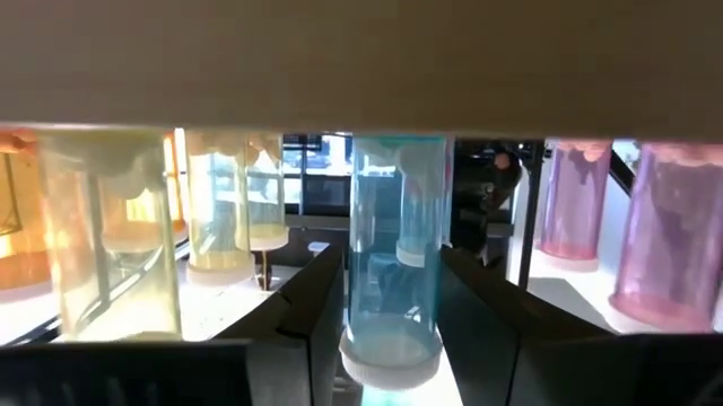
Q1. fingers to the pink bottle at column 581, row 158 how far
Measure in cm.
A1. 10.8

